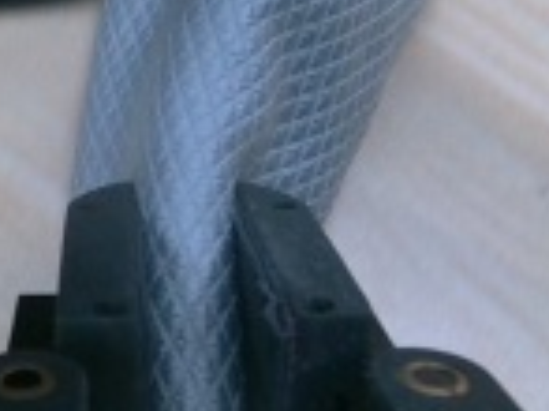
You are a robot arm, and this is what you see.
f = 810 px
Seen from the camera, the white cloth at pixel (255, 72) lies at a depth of 10 centimetres.
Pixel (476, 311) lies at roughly 13 centimetres from the camera.
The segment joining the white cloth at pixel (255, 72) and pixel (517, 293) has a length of 6 centimetres.
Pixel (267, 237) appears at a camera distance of 9 centimetres.
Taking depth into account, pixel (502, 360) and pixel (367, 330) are 6 centimetres apart.
